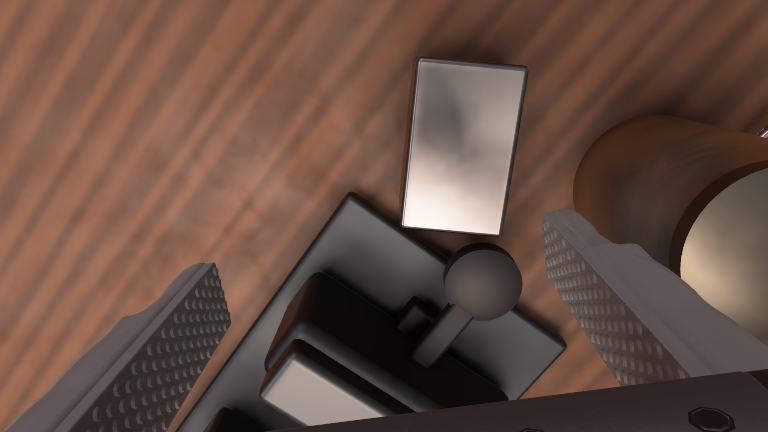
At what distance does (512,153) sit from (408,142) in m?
0.054

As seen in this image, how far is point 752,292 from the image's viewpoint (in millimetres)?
221

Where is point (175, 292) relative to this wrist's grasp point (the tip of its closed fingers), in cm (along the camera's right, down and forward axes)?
(-6.2, 0.5, -2.3)

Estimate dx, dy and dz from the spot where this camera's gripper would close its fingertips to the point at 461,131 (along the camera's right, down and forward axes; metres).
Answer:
(0.040, -0.061, 0.089)

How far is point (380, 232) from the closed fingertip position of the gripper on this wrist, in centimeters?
15.4

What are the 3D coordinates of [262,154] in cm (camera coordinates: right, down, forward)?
(-7.7, -3.9, 34.0)

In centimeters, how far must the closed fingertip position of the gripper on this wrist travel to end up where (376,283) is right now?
16.6

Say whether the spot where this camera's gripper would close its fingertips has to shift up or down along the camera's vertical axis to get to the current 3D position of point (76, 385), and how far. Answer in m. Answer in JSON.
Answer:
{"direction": "down", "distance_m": 0.018}

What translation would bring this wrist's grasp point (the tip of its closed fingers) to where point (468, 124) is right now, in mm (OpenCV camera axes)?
(44, -65, 88)

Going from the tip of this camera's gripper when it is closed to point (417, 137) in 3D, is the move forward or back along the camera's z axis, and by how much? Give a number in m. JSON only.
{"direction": "forward", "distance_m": 0.090}

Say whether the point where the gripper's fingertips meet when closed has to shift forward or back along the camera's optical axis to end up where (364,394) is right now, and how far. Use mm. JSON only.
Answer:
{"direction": "forward", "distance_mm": 86}

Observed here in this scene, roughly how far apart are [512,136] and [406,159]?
0.181 feet

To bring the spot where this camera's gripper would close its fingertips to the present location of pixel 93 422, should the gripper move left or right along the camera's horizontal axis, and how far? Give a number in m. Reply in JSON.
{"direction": "left", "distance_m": 0.058}

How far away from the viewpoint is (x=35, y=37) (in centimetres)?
32.3

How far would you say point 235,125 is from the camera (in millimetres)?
335

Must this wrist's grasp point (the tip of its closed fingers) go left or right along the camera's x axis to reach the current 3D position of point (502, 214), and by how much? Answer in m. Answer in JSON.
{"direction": "right", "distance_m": 0.064}

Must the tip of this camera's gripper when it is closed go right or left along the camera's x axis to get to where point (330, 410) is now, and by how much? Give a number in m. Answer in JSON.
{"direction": "left", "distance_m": 0.026}

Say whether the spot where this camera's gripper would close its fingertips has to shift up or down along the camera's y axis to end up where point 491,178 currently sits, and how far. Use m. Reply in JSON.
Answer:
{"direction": "up", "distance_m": 0.038}

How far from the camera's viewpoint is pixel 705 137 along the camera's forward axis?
25.1cm

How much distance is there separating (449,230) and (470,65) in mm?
86
